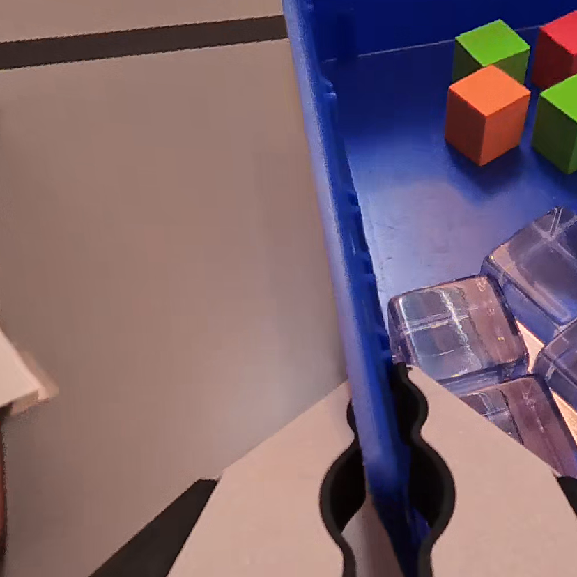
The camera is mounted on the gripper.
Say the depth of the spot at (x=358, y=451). 9.9 centimetres
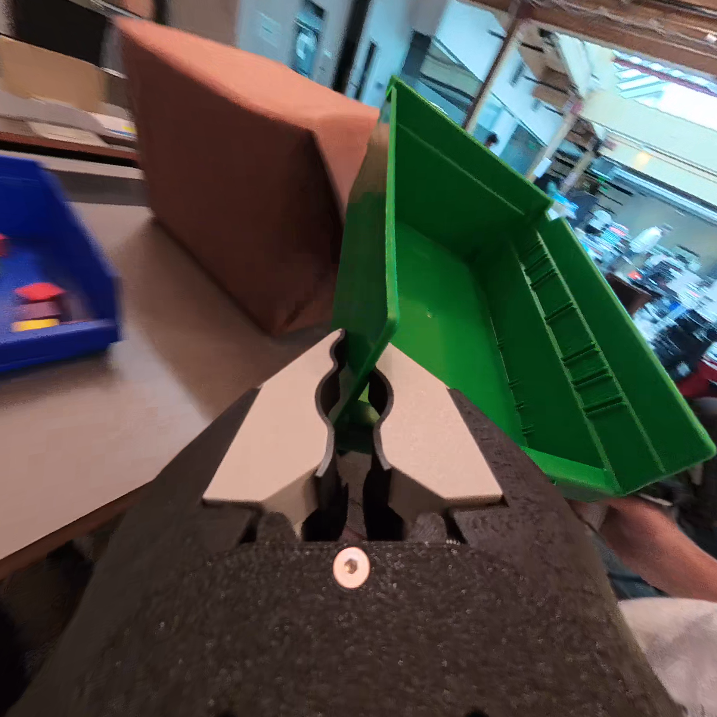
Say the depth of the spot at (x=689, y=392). 271.2 centimetres
